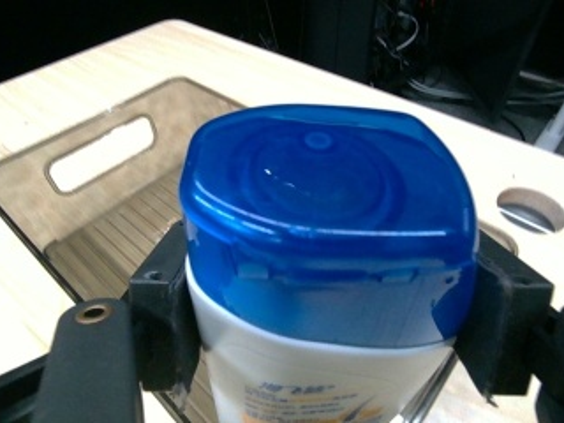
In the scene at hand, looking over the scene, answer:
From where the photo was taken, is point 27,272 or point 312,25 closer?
point 27,272

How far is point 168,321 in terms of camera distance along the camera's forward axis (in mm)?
71

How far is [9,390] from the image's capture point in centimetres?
6.1

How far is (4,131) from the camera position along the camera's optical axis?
388mm

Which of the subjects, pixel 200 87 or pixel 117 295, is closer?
pixel 117 295

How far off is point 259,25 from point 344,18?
1.080 feet

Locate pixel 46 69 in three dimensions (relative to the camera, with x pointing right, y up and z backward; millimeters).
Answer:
(-292, 176, -473)

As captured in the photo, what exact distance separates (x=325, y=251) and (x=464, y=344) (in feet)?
0.151

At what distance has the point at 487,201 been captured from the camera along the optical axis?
0.993 feet

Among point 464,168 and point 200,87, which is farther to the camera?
point 464,168

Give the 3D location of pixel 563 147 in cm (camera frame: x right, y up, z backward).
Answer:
(103.5, 23.7, -139.4)

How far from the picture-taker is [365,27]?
4.032ft

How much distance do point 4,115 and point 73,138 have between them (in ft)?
0.744

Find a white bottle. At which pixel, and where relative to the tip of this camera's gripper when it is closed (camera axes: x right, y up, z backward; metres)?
(325, 351), offset (-0.002, -0.018, 0.044)

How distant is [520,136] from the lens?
1.442 m

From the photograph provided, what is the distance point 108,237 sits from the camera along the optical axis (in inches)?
11.23

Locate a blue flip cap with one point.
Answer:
(333, 212)

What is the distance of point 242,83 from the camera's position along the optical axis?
0.437 meters

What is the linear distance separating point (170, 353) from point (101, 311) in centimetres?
1.5
